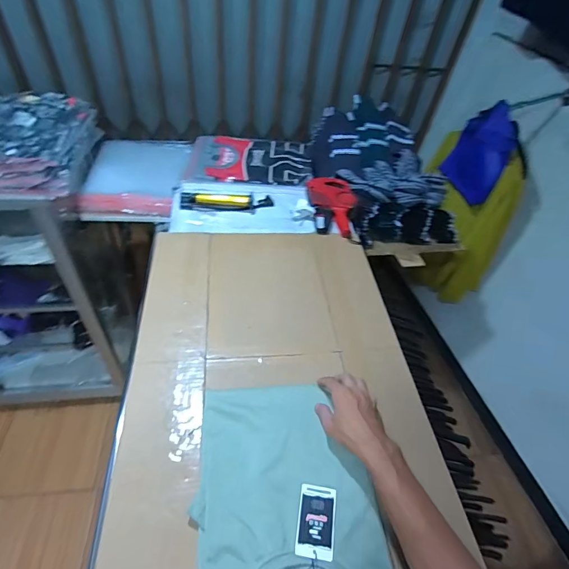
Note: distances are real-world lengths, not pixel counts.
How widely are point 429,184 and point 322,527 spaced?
0.937 metres

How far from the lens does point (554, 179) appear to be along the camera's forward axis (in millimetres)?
1429

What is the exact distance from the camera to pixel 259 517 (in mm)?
497

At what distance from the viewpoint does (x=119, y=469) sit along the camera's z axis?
534 mm

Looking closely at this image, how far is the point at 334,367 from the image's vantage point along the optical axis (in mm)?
671

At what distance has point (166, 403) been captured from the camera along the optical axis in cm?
60.6

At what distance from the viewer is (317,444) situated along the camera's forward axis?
567mm

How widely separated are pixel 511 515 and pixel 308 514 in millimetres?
1447

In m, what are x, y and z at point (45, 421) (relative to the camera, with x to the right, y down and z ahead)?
(-0.993, 0.569, 1.512)

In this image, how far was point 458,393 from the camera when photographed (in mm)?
1757

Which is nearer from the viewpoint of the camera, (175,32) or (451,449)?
(451,449)

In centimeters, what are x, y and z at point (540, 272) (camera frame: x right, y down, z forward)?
(120.9, -5.4, 171.9)

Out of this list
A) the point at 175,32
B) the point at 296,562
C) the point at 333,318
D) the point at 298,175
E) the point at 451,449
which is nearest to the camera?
the point at 296,562

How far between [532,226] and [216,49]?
171.5cm

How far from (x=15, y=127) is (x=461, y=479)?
138.5cm

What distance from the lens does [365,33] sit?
69.94 inches

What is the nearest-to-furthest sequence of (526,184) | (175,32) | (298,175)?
1. (298,175)
2. (526,184)
3. (175,32)

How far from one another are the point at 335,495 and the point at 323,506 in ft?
0.074

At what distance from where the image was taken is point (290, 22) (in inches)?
69.13

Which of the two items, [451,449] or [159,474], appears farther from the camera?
[451,449]

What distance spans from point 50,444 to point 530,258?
89.76 inches

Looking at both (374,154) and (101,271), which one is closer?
(374,154)

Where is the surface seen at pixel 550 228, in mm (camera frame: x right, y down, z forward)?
(1122, -236, 1538)
